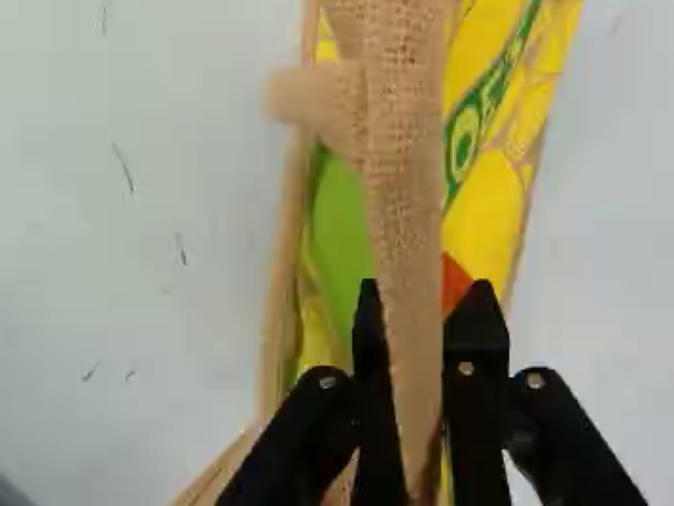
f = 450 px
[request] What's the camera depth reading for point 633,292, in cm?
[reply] Looking through the camera, point 633,292 is about 45 cm away.
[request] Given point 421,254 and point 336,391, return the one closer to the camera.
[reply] Of point 421,254 and point 336,391, the lower depth value goes to point 421,254.
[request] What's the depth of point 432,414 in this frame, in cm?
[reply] In this image, the depth of point 432,414 is roughly 12 cm.
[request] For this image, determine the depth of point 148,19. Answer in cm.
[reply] From the lens, point 148,19 is about 40 cm away.
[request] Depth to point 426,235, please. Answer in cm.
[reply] Relative to the camera, point 426,235 sits at a depth of 10 cm.
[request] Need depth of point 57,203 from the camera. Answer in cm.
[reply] Along the camera's viewing axis, point 57,203 is 46 cm out.
